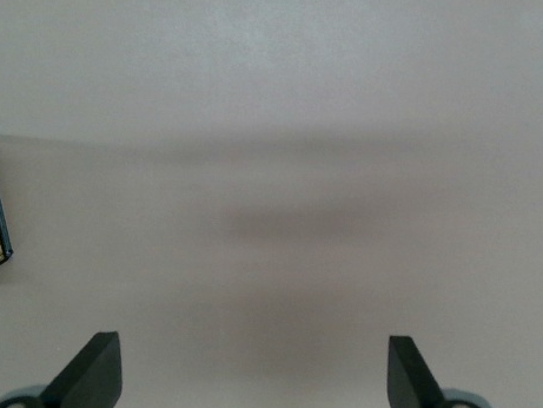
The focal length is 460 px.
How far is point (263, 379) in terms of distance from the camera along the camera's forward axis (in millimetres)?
629

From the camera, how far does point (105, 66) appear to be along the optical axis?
0.522 metres

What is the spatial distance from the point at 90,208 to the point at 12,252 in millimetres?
119

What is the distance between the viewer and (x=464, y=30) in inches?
19.73

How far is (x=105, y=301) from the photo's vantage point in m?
0.602

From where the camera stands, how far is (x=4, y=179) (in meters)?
0.561

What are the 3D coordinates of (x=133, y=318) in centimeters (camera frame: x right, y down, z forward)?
(-17.9, 14.9, 60.8)

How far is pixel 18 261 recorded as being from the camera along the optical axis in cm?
59.0

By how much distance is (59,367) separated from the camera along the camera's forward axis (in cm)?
63.0

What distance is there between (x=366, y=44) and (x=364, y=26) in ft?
0.064

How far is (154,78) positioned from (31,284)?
311 millimetres

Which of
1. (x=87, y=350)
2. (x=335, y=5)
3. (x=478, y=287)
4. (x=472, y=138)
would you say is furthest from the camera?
(x=478, y=287)

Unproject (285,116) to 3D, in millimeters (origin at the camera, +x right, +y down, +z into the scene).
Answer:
(17, -103, 532)

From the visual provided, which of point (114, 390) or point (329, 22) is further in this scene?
point (329, 22)

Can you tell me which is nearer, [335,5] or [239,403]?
[335,5]

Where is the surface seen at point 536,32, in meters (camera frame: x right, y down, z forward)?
(0.305, -0.197, 0.499)

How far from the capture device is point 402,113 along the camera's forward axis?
20.79 inches

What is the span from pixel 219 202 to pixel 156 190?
3.08 inches

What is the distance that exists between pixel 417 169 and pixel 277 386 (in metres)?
0.346

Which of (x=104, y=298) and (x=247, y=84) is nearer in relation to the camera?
(x=247, y=84)

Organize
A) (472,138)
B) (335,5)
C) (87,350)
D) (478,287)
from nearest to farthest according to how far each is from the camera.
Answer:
(87,350), (335,5), (472,138), (478,287)

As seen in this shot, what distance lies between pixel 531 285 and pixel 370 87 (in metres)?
0.336

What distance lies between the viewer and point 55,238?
58.0cm
